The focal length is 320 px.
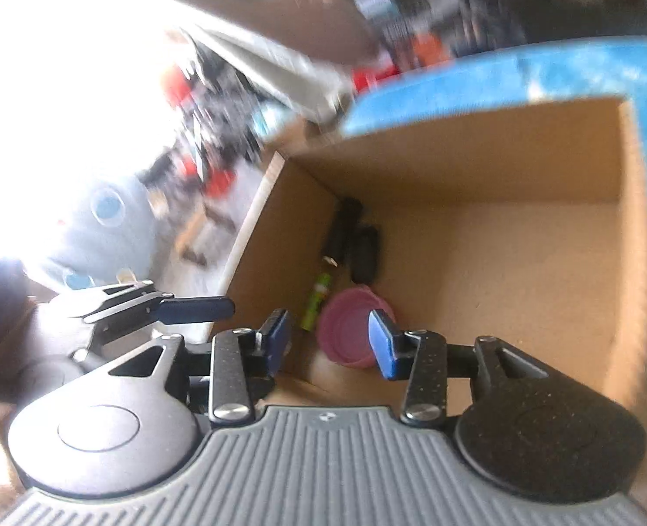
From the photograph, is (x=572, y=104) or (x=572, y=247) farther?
(x=572, y=247)

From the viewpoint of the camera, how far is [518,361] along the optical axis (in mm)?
73

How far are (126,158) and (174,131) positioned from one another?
39.8 centimetres

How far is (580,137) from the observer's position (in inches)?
6.09

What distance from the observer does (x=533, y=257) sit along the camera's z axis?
0.750 ft

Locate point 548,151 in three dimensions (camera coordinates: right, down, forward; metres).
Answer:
(0.160, -0.077, 0.181)

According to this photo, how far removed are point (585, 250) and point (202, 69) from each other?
1.73m

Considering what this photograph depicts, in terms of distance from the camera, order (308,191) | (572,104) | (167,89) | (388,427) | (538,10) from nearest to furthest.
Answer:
1. (388,427)
2. (572,104)
3. (308,191)
4. (538,10)
5. (167,89)

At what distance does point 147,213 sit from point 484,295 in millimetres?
2309

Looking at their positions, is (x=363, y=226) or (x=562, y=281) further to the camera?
(x=363, y=226)

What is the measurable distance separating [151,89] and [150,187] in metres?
0.78

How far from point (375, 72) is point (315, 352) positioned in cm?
113.9

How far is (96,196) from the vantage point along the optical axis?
71.05 inches

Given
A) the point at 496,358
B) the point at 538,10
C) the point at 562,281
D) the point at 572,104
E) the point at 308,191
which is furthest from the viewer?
the point at 538,10

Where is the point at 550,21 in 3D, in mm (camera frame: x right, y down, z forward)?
(858, -889, 739)

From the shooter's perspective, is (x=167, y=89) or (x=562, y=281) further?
(x=167, y=89)

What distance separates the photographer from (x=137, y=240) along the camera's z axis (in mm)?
2051

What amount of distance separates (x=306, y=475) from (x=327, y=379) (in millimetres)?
298

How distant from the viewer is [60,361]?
0.15m

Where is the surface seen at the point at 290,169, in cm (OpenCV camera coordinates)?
(-3.5, -9.9, 33.4)

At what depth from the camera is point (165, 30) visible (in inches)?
66.32

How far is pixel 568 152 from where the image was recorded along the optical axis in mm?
172

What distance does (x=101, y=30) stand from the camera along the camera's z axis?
54.52 inches
